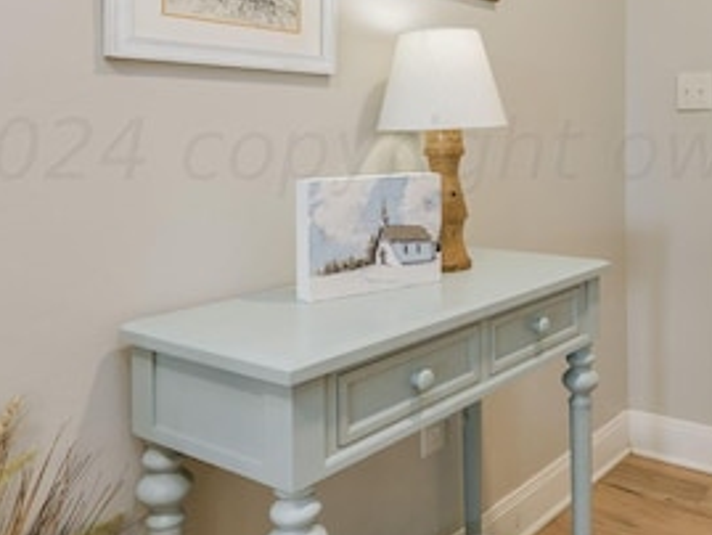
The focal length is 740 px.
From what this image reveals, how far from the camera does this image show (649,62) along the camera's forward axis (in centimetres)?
214

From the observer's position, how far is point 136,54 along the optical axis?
1158mm

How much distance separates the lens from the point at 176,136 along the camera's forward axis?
1239 millimetres

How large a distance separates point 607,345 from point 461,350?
4.06 feet

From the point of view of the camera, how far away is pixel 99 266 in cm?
119

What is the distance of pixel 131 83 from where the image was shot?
118cm

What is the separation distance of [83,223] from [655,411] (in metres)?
1.83

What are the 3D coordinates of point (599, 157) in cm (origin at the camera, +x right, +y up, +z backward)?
(73, 33, -212)

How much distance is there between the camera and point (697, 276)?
7.03 feet

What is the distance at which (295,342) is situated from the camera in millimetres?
1043

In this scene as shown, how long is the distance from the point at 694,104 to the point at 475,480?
1244 mm

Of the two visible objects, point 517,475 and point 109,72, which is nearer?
point 109,72

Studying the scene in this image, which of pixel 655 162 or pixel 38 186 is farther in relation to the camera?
pixel 655 162

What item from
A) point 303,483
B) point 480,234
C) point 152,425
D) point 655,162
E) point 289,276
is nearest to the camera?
point 303,483

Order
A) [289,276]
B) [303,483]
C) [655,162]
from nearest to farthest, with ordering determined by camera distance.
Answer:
1. [303,483]
2. [289,276]
3. [655,162]

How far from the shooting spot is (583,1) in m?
1.99

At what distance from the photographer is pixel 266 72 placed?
132cm

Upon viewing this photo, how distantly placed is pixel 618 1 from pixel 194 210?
5.04 feet

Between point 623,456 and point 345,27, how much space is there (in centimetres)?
167

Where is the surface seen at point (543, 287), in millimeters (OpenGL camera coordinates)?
(337, -36, -1300)

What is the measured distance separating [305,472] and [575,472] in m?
0.77

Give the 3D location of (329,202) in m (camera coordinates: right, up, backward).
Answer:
(-0.03, 0.11, -1.24)

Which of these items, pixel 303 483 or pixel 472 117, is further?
pixel 472 117
